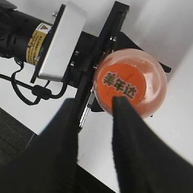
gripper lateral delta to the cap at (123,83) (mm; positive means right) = 17
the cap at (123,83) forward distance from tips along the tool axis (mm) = 47
